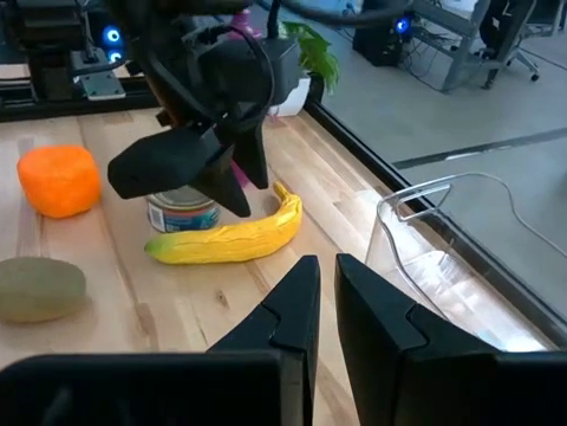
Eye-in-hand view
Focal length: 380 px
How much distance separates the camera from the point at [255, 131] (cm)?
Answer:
33.1
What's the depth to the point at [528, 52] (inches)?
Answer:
162.3
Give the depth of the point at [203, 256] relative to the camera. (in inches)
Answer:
14.5
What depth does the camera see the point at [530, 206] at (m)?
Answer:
2.071
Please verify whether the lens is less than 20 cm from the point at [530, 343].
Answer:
no
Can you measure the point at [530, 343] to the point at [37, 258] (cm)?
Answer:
44.9
